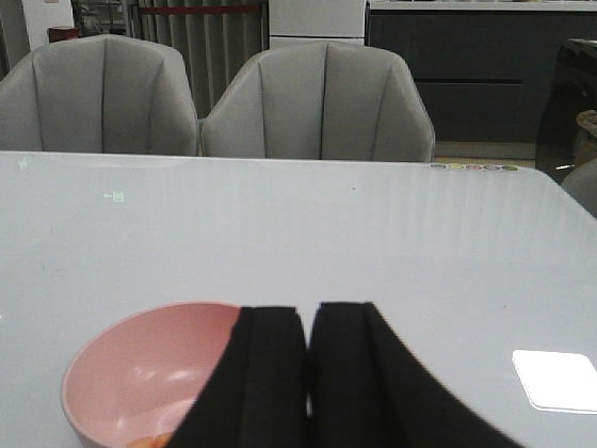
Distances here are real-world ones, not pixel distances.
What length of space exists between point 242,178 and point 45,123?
24.37 inches

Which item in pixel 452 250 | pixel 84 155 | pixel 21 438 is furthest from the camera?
pixel 84 155

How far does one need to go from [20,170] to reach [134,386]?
0.61 m

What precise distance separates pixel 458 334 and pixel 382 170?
0.43m

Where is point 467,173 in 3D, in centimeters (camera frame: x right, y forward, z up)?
(26.9, 83.7, 8.1)

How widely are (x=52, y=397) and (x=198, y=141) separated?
30.20 inches

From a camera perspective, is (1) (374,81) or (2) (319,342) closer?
(2) (319,342)

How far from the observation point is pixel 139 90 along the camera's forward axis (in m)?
1.15

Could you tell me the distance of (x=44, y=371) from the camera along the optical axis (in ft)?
1.32

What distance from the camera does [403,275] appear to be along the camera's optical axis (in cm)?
54.1

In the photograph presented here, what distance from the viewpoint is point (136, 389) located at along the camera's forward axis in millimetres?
361

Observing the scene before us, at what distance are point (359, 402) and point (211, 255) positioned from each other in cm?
50.2

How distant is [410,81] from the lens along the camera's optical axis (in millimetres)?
1070

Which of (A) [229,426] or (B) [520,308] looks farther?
(B) [520,308]

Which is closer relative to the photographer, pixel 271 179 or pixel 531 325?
pixel 531 325

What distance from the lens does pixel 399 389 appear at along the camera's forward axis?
81 millimetres

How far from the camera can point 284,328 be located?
0.10 m

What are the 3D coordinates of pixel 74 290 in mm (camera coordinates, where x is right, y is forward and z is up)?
(-214, 507, -63)

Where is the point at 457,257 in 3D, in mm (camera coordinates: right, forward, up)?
(175, 581, -37)

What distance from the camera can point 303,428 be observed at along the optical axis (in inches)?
3.05

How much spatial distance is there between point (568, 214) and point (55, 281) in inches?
24.50

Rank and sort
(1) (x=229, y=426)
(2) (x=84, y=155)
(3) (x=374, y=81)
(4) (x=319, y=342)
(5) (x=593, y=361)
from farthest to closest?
(3) (x=374, y=81) → (2) (x=84, y=155) → (5) (x=593, y=361) → (4) (x=319, y=342) → (1) (x=229, y=426)

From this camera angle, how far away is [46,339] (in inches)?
17.25
